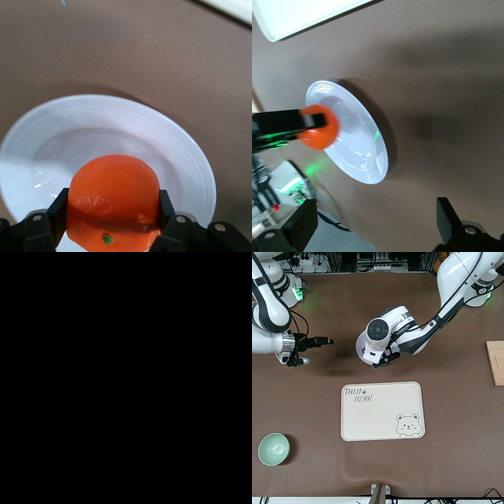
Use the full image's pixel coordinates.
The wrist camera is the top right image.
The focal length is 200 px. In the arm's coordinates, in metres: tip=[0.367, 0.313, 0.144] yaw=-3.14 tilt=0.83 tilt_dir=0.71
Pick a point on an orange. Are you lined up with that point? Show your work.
Orange: at (320, 128)
Spot straight below the gripper: (453, 122)
Gap right in the picture ≈ -0.183 m
Gap up in the picture ≈ -0.049 m
Picture right, in the arm's axes = (cos(yaw), sin(yaw)) = (cos(-3.14), sin(-3.14)) = (-1.000, -0.002)
Picture up, in the arm's axes = (-sin(yaw), cos(yaw)) = (0.002, -1.000)
Move = gap right × picture right + gap up × picture up = -0.183 × (-1.000, -0.002) + (-0.049) × (0.002, -1.000) = (0.183, 0.049) m
Goal = tip + move = (0.367, 0.313) + (0.183, 0.049) = (0.550, 0.362) m
Length of the move = √(0.183² + 0.049²) = 0.189 m
Lined up (within 0.02 m)? 0.189 ≥ 0.02, so no
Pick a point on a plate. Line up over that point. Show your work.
Plate: at (356, 144)
Spot straight below the gripper: (453, 122)
Gap right in the picture ≈ -0.180 m
Gap up in the picture ≈ -0.124 m
Picture right, in the arm's axes = (cos(yaw), sin(yaw)) = (cos(-3.14), sin(-3.14)) = (-1.000, -0.002)
Picture up, in the arm's axes = (-sin(yaw), cos(yaw)) = (0.002, -1.000)
Move = gap right × picture right + gap up × picture up = -0.180 × (-1.000, -0.002) + (-0.124) × (0.002, -1.000) = (0.180, 0.124) m
Goal = tip + move = (0.367, 0.313) + (0.180, 0.124) = (0.547, 0.437) m
Length of the move = √(0.180² + 0.124²) = 0.219 m
Already lined up (within 0.02 m)? 0.219 ≥ 0.02, so no
